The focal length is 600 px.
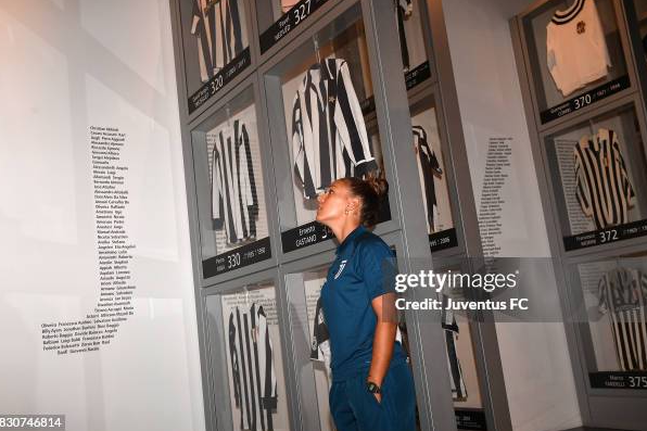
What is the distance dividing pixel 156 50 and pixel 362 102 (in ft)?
6.45

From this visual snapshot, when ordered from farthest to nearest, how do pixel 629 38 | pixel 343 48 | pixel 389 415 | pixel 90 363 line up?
1. pixel 629 38
2. pixel 90 363
3. pixel 343 48
4. pixel 389 415

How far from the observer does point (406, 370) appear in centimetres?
225

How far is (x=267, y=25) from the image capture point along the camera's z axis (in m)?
3.32

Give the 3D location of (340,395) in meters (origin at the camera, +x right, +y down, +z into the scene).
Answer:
(0.07, 0.71, 2.36)

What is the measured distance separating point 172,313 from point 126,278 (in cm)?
37

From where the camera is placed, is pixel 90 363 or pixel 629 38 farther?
pixel 629 38

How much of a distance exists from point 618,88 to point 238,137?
2.75 meters

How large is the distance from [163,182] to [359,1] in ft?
6.72

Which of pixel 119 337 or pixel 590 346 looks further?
pixel 590 346

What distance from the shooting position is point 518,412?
13.4 feet

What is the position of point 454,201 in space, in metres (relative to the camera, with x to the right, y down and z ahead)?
(0.92, -0.10, 4.22)

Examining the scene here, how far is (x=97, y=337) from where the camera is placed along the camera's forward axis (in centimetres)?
361

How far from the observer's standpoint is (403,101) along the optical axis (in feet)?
8.05

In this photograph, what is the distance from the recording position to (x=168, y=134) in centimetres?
415

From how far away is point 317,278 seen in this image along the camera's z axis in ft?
9.92

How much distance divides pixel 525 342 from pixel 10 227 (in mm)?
3433

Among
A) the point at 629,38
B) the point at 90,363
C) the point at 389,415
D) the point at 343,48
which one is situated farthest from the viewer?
the point at 629,38

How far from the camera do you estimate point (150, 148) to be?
13.3 feet

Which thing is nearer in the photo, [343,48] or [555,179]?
[343,48]

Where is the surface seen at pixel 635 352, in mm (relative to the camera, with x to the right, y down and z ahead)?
(2182, 956, 4210)

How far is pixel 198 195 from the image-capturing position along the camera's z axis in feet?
13.1

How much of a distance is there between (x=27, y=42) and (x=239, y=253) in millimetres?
1869
